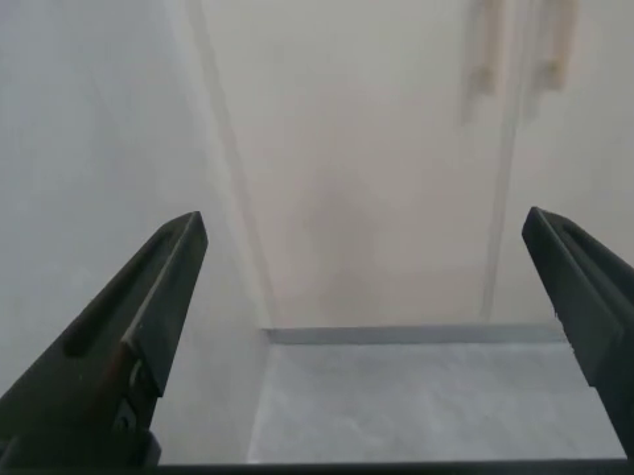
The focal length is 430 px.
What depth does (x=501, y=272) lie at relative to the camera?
0.723 m

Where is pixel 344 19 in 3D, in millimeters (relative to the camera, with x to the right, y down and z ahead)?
(34, -270, 531)

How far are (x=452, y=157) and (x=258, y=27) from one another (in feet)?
1.039

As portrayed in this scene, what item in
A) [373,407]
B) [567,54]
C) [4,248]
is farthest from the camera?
[373,407]

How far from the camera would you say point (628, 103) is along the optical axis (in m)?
0.551

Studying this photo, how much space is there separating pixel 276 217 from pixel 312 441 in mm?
411

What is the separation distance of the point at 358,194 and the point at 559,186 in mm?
301

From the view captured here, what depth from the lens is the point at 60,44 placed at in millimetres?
423

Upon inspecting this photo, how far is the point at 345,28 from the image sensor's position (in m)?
0.538

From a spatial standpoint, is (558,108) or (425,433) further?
(425,433)

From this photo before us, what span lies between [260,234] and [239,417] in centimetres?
32.5

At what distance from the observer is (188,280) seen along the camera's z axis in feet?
0.482

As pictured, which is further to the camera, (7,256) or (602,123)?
(602,123)

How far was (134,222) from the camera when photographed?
0.516 m

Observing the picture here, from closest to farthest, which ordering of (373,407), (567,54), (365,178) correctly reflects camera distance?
1. (567,54)
2. (365,178)
3. (373,407)

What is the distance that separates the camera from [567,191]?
0.629m

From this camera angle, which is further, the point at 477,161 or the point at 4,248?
the point at 477,161

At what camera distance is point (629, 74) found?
531mm

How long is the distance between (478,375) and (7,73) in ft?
2.800

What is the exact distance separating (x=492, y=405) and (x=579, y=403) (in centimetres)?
15.9

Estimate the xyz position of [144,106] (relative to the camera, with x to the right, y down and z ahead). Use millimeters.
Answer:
(-211, -161, 536)

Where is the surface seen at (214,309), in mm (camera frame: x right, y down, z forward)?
(-162, 115, 688)

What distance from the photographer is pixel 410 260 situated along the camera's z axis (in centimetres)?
72.7
